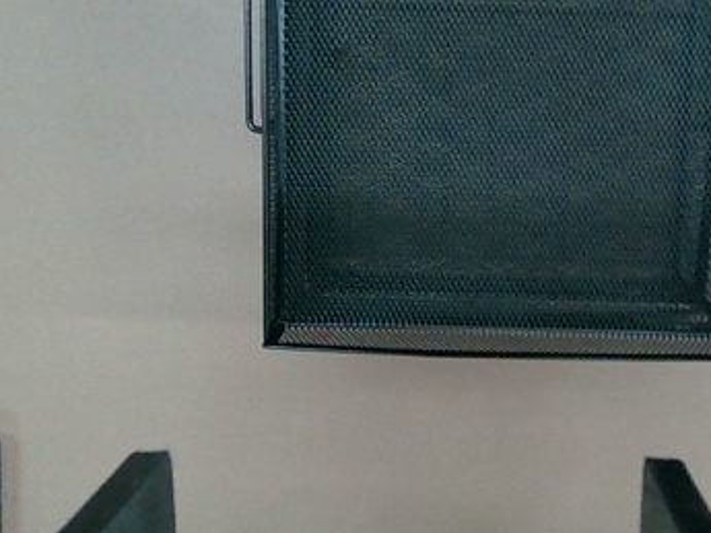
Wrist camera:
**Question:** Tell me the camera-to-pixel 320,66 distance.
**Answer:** Approximately 40.3 cm.

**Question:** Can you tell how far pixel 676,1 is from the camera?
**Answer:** Approximately 47.6 cm.

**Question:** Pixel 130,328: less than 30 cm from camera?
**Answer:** no

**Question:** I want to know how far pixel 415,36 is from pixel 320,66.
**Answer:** Roughly 12.6 cm in a straight line.

